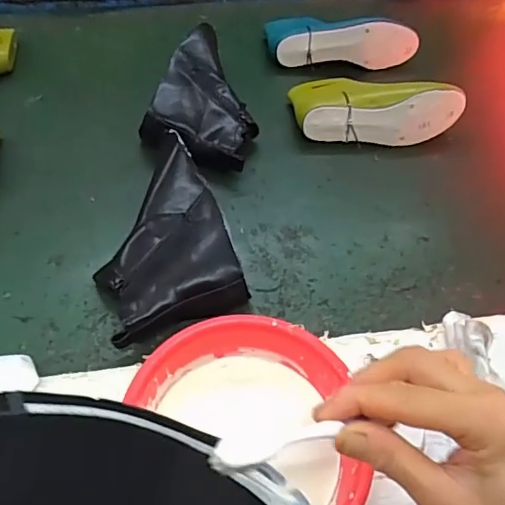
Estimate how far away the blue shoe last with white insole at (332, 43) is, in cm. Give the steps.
Edge pixels: (266, 42), (419, 44)
Physical size ≈ 25.6 cm
Size in pixels = √((419 − 266)² + (44 − 42)²) = 153 px
Focal length ≈ 520 px
Depth = focal length × physical size ÷ size in pixels = 520 × 25.6 ÷ 153 = 87.0 cm
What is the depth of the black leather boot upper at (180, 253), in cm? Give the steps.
Edge pixels: (171, 132), (231, 310)
Physical size ≈ 20.7 cm
Size in pixels = √((231 − 171)² + (310 − 132)²) = 188 px
Depth = focal length × physical size ÷ size in pixels = 520 × 20.7 ÷ 188 = 57.3 cm
